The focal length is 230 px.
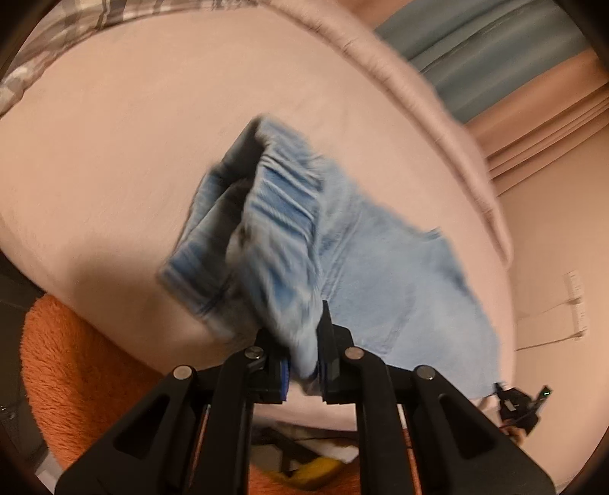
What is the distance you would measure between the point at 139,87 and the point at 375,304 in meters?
0.284

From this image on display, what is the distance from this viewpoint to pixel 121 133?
11.1cm

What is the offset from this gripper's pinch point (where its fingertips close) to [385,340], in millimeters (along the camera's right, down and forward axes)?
(67, 44, 49)

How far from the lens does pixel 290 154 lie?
0.347 feet

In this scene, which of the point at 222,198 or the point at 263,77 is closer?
the point at 222,198

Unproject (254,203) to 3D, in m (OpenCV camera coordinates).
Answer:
(-0.021, -0.018, 0.089)

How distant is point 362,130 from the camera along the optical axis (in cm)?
30.6

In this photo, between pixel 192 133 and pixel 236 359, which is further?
pixel 192 133

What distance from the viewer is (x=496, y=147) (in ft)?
3.499

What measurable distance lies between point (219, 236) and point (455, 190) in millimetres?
613

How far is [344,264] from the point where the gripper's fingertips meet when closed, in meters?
0.062

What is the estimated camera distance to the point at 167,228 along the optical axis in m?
0.117

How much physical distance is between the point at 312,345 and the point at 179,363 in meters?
0.076

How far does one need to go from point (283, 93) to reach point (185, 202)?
189 millimetres

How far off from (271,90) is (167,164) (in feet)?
0.529

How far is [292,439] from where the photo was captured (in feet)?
1.340

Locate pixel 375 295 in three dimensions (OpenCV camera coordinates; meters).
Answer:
(0.058, 0.040, 0.190)

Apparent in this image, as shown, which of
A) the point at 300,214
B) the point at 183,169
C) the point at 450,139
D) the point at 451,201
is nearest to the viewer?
the point at 300,214

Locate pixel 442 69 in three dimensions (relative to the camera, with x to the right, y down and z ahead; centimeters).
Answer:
(77.1, -101.7, 86.5)

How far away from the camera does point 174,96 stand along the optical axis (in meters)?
0.144

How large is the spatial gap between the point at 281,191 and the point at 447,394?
0.099 meters

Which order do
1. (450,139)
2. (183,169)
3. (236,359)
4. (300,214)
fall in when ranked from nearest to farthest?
(236,359) → (300,214) → (183,169) → (450,139)

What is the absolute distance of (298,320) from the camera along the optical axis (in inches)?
3.24

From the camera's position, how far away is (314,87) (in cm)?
28.2

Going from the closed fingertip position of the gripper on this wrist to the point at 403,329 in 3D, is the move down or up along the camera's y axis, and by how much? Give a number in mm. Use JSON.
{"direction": "down", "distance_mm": 41}

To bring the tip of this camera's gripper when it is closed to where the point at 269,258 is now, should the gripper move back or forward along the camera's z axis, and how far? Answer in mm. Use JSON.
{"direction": "back", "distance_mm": 48}

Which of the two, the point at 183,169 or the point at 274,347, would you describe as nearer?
the point at 274,347
